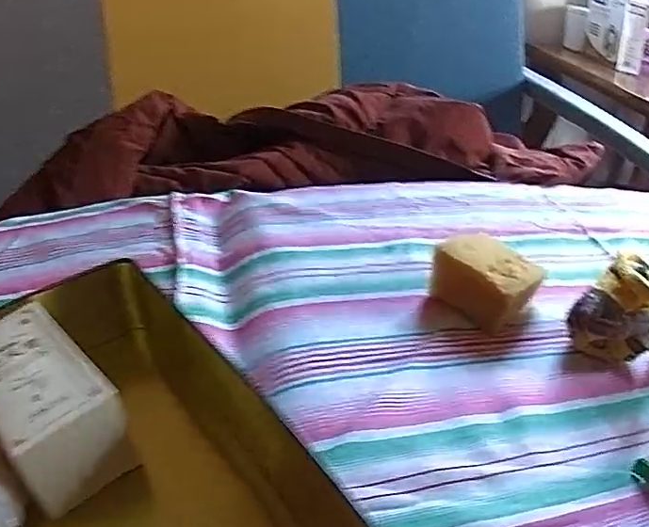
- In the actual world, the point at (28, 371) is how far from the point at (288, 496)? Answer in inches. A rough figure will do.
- approximately 5 inches
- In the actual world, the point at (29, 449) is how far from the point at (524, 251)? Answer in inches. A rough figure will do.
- approximately 15 inches
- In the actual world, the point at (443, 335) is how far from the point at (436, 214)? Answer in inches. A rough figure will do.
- approximately 7 inches
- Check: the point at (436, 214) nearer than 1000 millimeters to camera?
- yes
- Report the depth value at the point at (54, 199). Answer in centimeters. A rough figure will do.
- approximately 56 centimeters
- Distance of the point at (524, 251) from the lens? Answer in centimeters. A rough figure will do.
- approximately 45 centimeters
